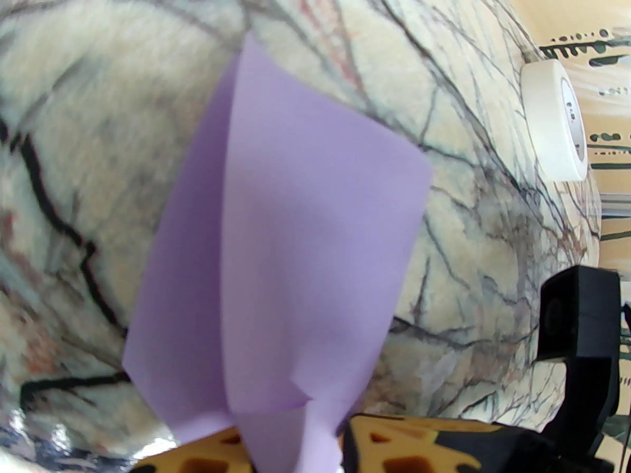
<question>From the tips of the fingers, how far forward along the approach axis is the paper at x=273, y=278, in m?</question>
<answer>Approximately 0.03 m.</answer>
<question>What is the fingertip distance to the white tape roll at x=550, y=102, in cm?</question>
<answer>Something like 29 cm.</answer>
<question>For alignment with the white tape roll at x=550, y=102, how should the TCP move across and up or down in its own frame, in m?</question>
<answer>You'd move 0.21 m right and 0.10 m up.</answer>
